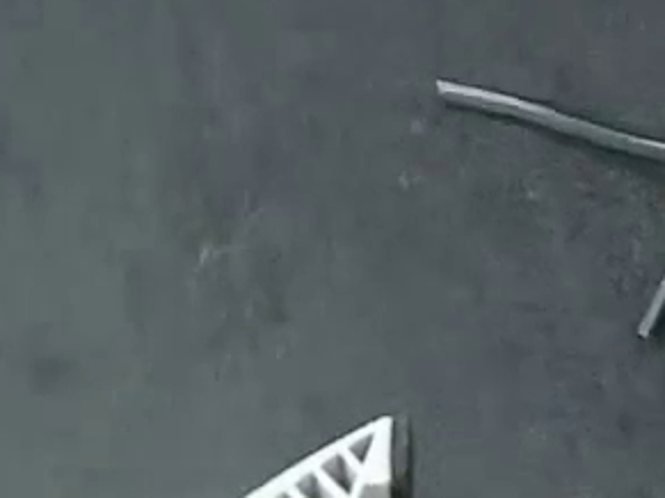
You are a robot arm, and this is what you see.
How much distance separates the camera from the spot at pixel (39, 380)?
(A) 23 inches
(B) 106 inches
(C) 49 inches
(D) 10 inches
D

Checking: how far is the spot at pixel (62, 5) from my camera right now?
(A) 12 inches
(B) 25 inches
A

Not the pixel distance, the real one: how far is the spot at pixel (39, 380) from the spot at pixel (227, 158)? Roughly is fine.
3 inches.

